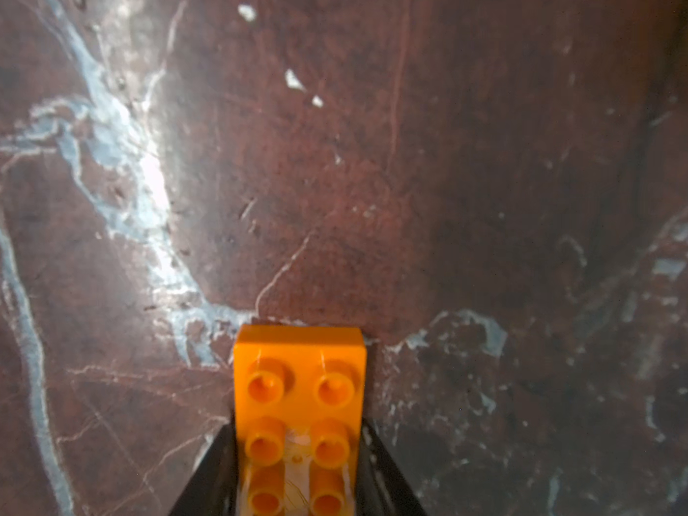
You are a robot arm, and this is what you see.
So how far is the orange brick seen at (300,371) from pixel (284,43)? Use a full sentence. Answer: The 3D distance between the orange brick seen at (300,371) and pixel (284,43) comes to 6.8 cm.
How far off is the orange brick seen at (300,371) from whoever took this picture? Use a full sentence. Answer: The orange brick seen at (300,371) has a depth from the camera of 7.9 cm.
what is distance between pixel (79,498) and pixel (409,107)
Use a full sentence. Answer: distance from pixel (79,498) to pixel (409,107) is roughly 14.4 cm
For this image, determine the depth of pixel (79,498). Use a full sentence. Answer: As far as I can tell, pixel (79,498) is 9.6 cm from the camera.
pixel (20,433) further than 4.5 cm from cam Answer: Yep
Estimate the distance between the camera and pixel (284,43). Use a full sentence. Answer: The estimated depth of pixel (284,43) from the camera is 6.8 cm.
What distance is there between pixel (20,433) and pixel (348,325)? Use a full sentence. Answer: Between pixel (20,433) and pixel (348,325), the distance is 10.3 cm.
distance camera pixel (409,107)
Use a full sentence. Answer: In this image, the depth of pixel (409,107) is roughly 7.5 cm.
